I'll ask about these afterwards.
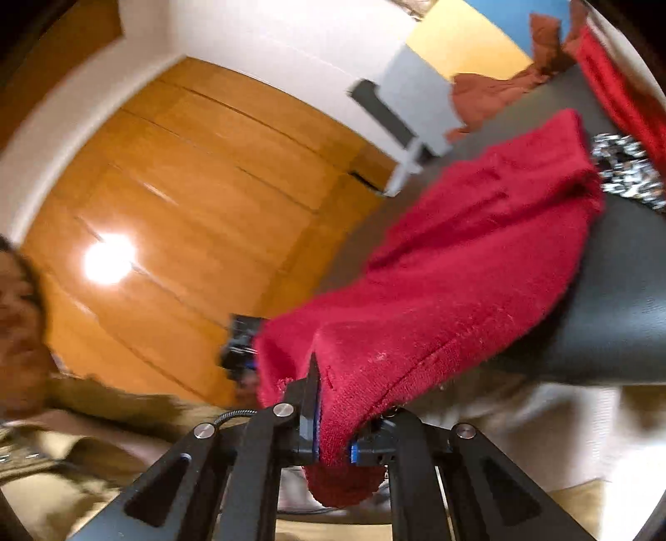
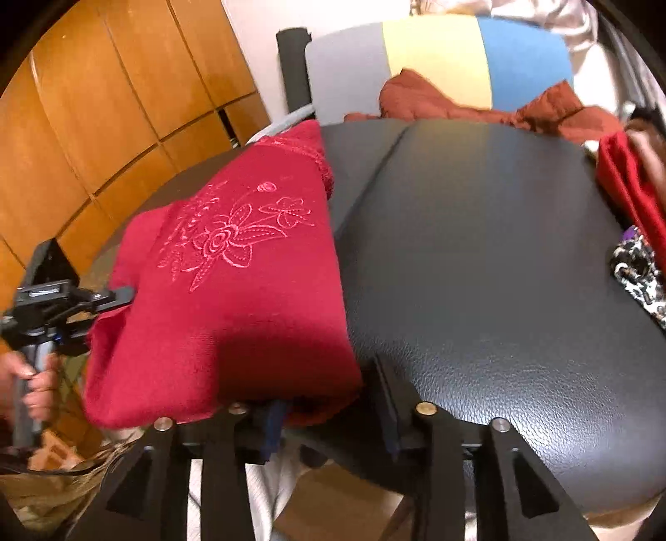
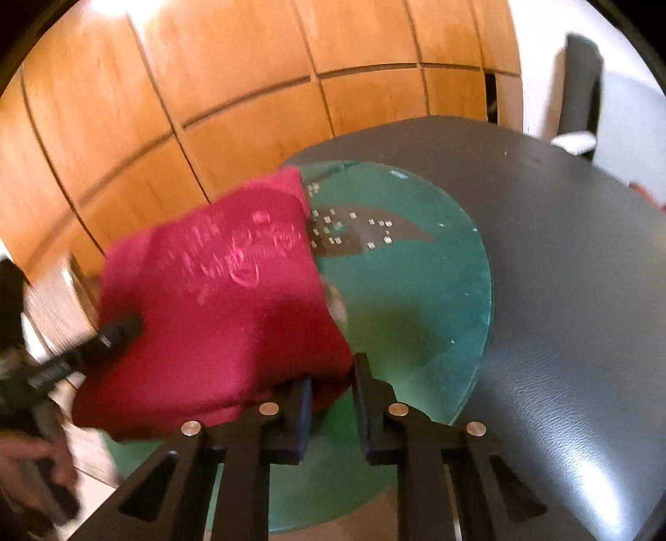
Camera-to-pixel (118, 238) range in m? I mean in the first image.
Its depth is about 1.03 meters.

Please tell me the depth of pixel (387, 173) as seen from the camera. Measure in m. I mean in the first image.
Depth: 1.59 meters.

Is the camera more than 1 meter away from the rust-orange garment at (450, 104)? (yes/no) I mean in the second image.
no

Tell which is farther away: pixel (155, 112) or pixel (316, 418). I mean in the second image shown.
It would be pixel (155, 112).

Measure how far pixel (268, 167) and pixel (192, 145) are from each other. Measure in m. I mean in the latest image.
Approximately 0.23 meters.

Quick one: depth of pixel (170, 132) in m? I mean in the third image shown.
About 0.47 meters from the camera.

